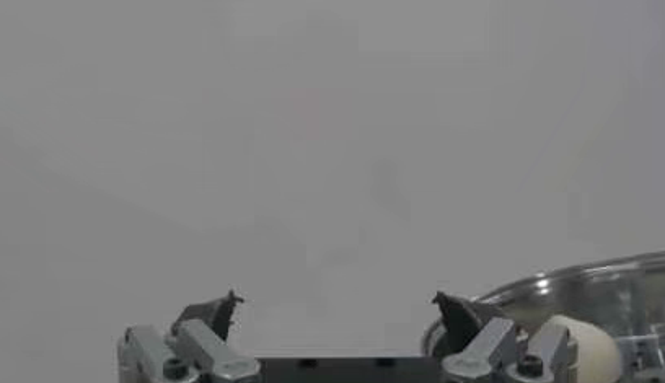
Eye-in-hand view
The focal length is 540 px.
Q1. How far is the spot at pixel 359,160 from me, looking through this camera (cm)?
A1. ~66.7 centimetres.

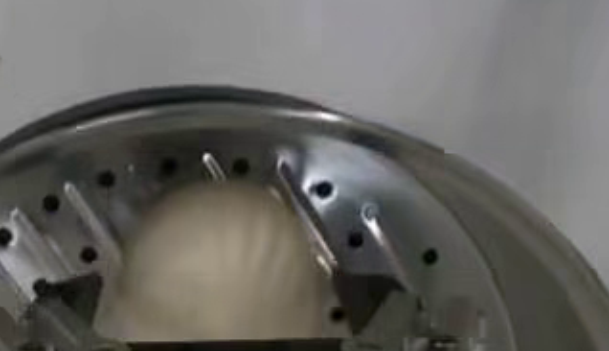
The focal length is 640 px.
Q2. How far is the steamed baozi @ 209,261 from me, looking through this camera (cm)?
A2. ~22.7 centimetres.

